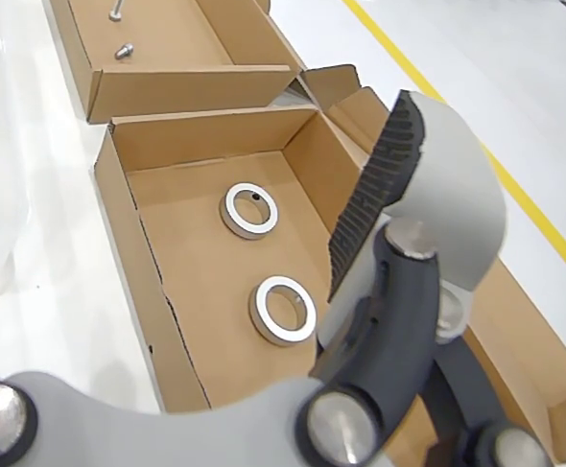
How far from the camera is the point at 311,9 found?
213.4cm

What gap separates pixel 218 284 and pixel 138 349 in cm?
8.1

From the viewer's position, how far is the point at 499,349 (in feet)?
1.79

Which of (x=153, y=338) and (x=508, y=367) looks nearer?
(x=153, y=338)

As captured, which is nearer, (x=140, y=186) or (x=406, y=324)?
(x=406, y=324)

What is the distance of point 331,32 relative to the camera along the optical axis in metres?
2.09

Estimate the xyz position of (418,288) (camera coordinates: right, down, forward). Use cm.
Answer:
(2.1, 0.8, 8.7)

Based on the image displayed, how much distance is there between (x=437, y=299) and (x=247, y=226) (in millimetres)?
327

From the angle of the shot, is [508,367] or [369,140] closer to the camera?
[369,140]

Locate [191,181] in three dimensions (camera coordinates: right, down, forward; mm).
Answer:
(-86, -44, 414)

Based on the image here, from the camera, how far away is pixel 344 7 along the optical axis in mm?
2276

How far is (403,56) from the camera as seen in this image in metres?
2.28

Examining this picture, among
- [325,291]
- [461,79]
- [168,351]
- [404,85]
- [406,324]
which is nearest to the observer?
[406,324]

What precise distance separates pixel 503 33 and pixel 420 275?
3.37 m

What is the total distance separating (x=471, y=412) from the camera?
3.33 inches

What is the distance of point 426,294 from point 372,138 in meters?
0.40

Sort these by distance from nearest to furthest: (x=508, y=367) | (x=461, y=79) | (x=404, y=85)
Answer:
1. (x=508, y=367)
2. (x=404, y=85)
3. (x=461, y=79)

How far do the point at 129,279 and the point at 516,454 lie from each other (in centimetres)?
29.4

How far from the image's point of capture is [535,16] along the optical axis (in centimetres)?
336.2

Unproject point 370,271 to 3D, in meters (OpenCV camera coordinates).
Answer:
(0.014, 0.006, 0.091)

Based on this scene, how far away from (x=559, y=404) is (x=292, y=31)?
5.729 feet

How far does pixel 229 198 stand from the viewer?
41.1 cm

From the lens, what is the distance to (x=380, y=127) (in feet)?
1.52
